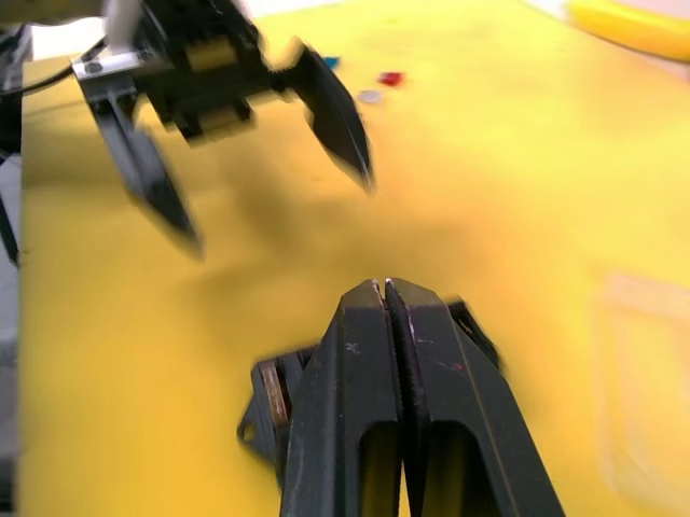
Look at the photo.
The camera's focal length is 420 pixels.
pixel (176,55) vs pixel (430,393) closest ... pixel (430,393)
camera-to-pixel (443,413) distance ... 5.9 cm
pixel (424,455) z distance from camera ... 6.0 cm
